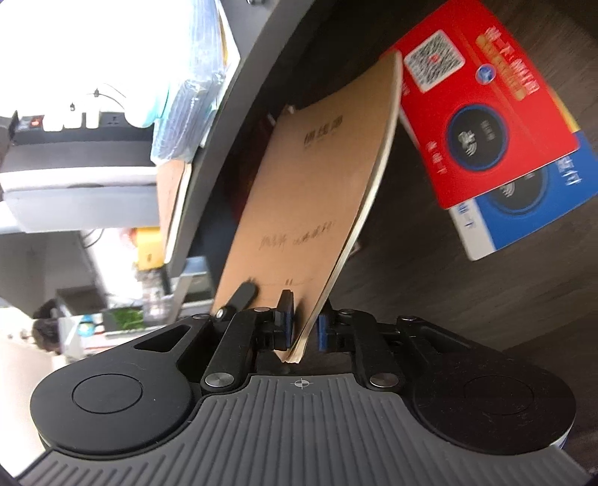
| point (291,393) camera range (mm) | 54 |
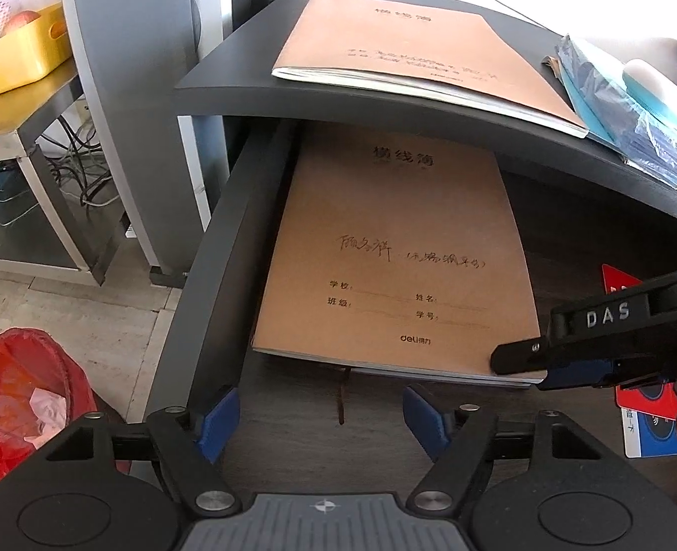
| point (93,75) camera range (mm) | 371 |
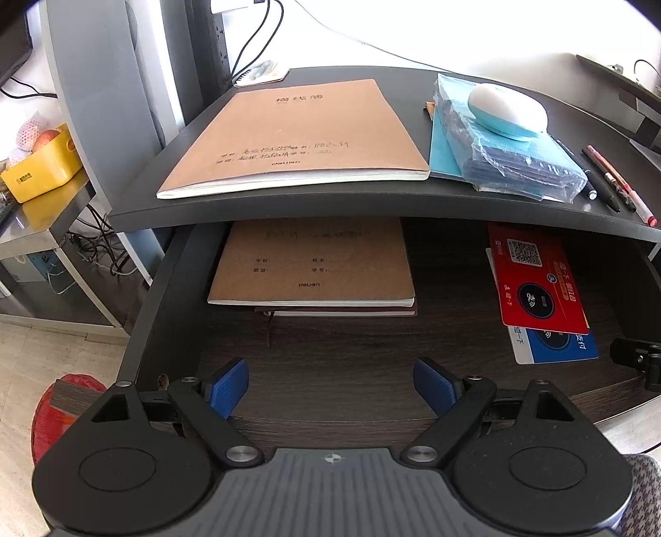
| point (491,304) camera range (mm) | 276 |
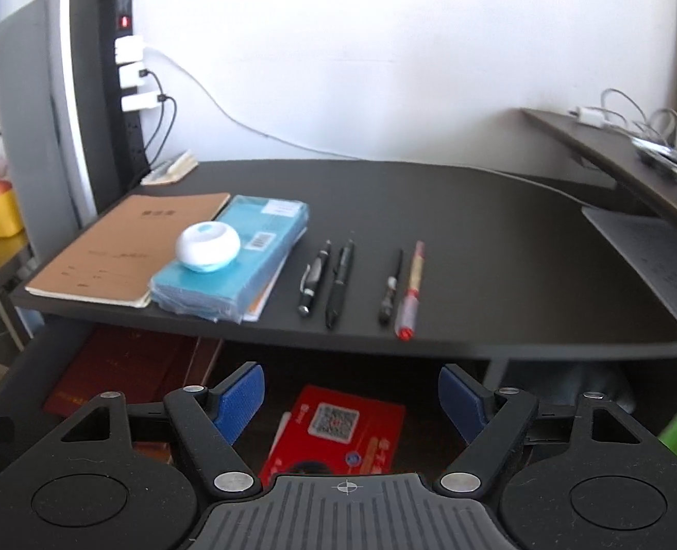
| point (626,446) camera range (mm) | 58 |
